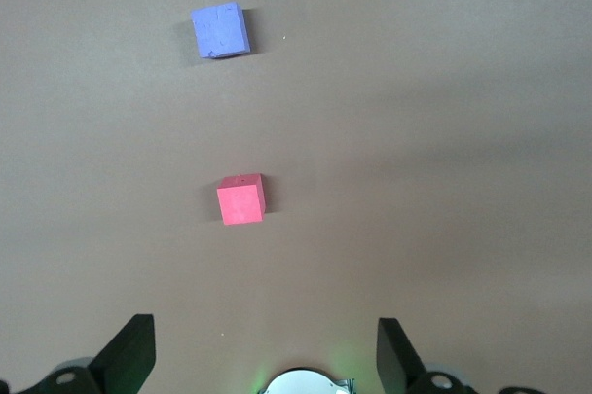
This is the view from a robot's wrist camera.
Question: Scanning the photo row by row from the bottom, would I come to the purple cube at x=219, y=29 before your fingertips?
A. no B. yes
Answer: A.

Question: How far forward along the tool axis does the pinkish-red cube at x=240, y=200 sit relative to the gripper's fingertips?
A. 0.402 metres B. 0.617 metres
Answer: A.

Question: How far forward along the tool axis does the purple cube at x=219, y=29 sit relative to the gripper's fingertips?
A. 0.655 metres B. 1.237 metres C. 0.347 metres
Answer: C.

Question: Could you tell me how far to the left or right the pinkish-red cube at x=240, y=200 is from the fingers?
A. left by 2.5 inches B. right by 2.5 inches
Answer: A.

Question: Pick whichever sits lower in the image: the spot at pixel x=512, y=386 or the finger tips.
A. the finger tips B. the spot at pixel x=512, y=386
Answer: B.

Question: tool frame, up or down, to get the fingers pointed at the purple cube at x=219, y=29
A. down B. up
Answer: B.

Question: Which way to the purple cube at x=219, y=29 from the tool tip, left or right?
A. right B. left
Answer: B.

